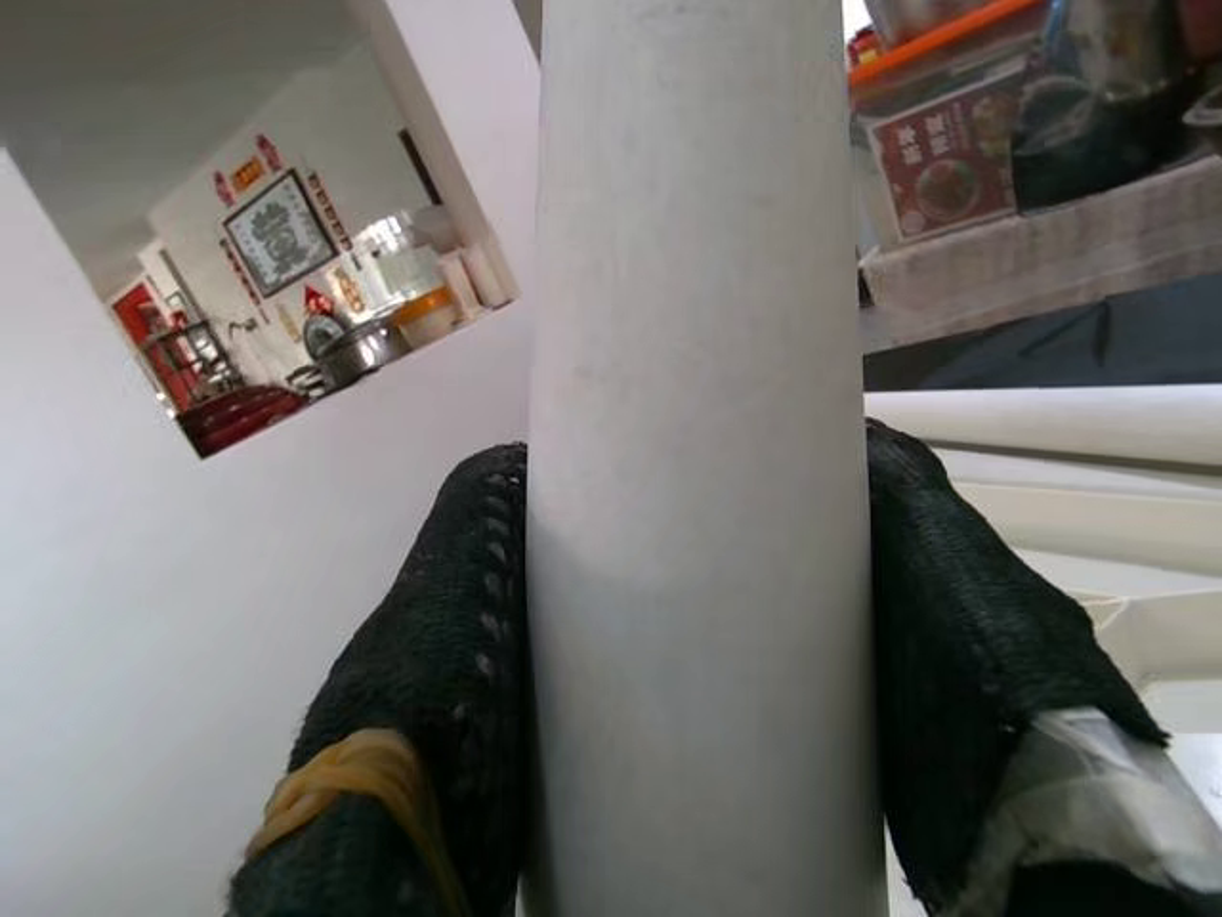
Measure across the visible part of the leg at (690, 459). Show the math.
Real size ≈ 3.0 cm
Endpoints: (530, 466), (864, 452)
Apparent size = √((864 − 530)² + (466 − 452)²) = 334 px
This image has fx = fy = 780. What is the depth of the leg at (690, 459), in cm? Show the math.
Depth = focal length × real size / apparent size = 780 × 3.0 / 334 = 7.0 cm
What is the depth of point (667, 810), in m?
0.06
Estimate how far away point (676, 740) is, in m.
0.07
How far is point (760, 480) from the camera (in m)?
0.07
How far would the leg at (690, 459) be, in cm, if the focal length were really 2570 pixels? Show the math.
Depth = focal length × real size / apparent size = 2570 × 3.0 / 334 = 23.1 cm
